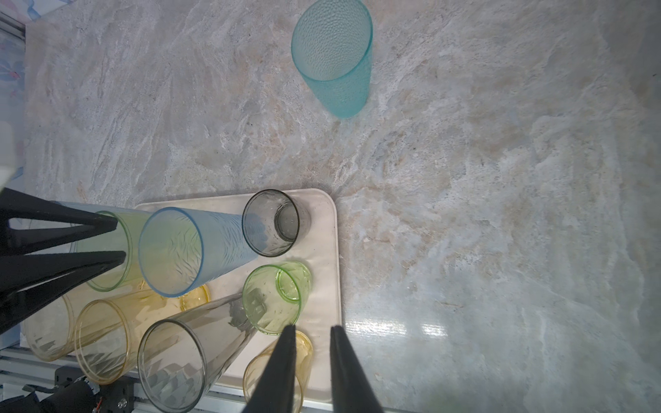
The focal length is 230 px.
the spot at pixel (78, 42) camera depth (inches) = 19.6
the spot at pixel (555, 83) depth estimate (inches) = 10.5
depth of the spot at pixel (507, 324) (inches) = 10.6
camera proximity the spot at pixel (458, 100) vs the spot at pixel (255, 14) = spot at pixel (458, 100)
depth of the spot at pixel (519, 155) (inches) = 10.8
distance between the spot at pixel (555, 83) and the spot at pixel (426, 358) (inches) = 13.4
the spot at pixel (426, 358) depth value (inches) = 11.5
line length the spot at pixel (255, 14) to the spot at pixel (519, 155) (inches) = 16.9
